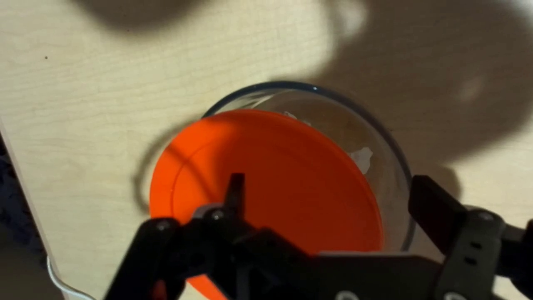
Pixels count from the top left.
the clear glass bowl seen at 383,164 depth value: 9 inches.
